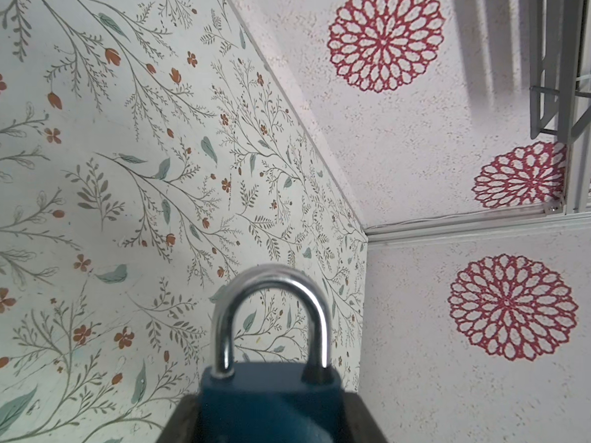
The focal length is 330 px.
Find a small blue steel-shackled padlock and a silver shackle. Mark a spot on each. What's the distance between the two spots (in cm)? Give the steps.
Small blue steel-shackled padlock: pixel (273, 407), depth ≈ 8.7 cm
Silver shackle: pixel (269, 275), depth ≈ 9.4 cm
Difference in the image plane ≈ 3.1 cm
Depth difference = 9.4 − 8.7 = 0.7 cm
Total distance = √(difference in the image plane² + depth difference²) = √(3.1² + 0.7²) = 3.2 cm
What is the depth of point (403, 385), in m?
0.686
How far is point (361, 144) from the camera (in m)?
0.689
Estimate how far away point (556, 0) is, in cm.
33.7
